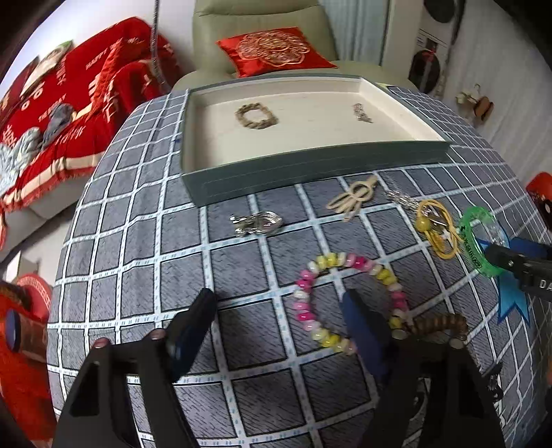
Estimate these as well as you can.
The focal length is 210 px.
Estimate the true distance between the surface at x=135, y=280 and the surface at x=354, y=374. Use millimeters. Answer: 158
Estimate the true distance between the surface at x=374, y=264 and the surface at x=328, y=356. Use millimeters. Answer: 65
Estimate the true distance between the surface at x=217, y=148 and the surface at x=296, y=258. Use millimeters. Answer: 141
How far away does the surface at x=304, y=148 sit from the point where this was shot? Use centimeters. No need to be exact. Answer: 20
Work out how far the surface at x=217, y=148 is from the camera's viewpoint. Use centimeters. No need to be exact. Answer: 20
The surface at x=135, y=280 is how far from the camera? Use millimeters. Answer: 128
